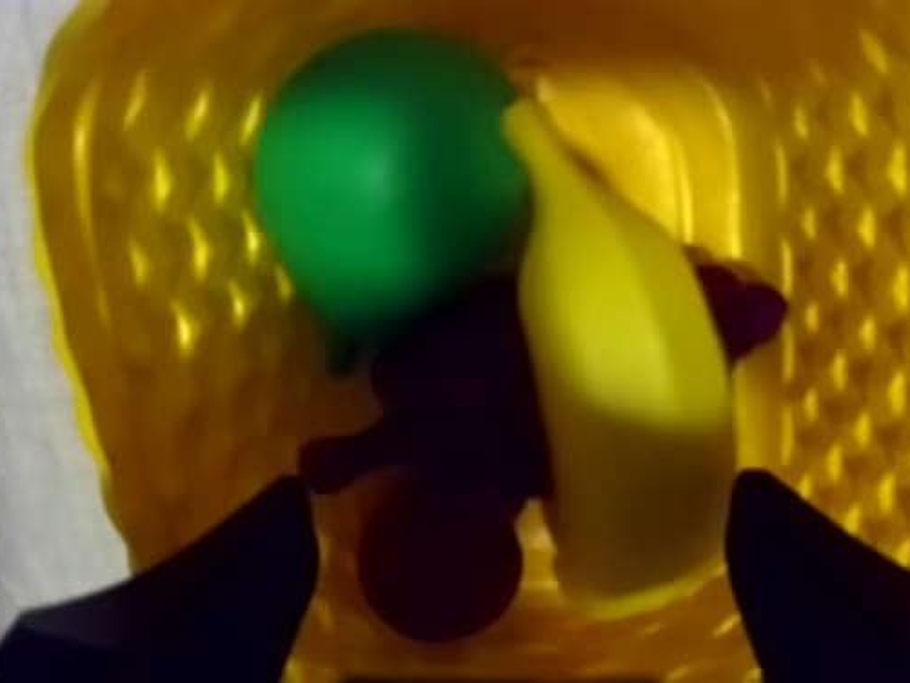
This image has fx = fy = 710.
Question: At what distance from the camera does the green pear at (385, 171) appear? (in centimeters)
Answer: About 12.9cm.

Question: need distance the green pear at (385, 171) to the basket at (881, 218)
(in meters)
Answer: Best guess: 0.120m.

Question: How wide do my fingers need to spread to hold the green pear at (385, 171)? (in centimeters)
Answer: 5.9cm wide.

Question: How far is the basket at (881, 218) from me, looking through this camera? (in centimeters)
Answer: Looks like 16.3cm.

